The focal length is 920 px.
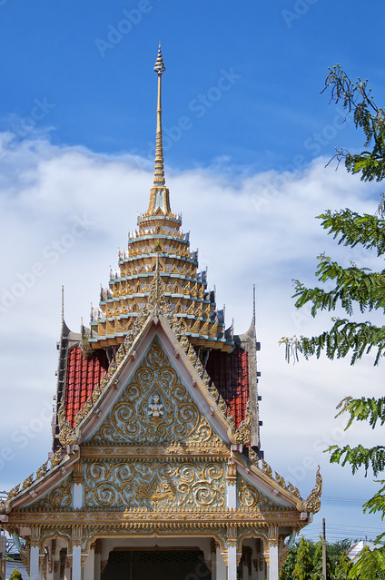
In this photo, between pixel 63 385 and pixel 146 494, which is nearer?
pixel 146 494

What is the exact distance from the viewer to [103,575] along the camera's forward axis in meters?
25.1

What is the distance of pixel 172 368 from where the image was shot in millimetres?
22887

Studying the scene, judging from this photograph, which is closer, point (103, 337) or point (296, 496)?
point (296, 496)

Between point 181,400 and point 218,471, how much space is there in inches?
76.5

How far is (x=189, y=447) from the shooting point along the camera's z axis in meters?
22.2

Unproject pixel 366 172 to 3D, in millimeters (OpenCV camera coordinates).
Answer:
(2240, -1521, 11856)

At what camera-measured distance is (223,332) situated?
28.5 metres

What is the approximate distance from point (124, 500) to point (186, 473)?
1.59m

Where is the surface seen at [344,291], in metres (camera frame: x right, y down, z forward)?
(1.90, 0.02, 11.46)

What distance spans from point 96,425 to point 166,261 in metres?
8.16

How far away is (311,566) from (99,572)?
12828 millimetres

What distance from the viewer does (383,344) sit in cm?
1107

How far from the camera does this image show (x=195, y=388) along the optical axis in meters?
22.6

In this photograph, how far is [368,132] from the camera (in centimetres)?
1164

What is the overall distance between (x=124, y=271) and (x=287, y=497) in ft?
34.9

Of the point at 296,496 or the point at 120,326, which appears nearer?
the point at 296,496

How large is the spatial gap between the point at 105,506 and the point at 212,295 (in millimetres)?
9659

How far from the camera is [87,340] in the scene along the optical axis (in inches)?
1116

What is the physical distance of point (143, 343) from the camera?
75.4 feet

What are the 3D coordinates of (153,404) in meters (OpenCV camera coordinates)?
(-0.96, 2.78, 22.45)
